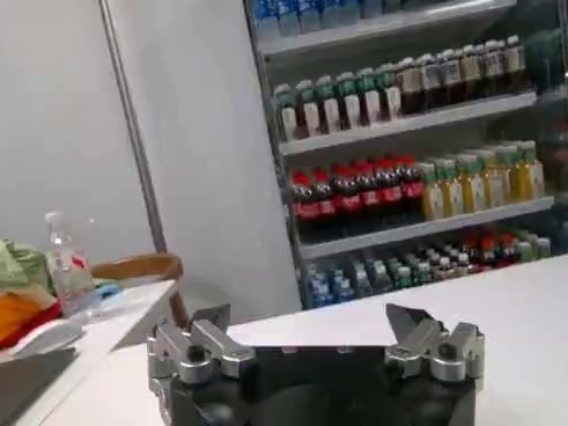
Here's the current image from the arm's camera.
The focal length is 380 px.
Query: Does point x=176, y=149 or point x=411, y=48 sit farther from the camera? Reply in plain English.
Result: Between point x=176, y=149 and point x=411, y=48, the more distant from the lens is point x=176, y=149.
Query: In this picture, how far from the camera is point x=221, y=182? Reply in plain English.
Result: Point x=221, y=182 appears at a camera distance of 1.85 m.
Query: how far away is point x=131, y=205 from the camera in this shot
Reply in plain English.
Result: The camera's distance to point x=131, y=205 comes out to 1.87 m.
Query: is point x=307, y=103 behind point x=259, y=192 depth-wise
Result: nope
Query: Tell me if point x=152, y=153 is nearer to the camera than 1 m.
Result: nope
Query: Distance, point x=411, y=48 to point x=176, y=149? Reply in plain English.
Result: distance from point x=411, y=48 to point x=176, y=149 is roughly 1.13 m
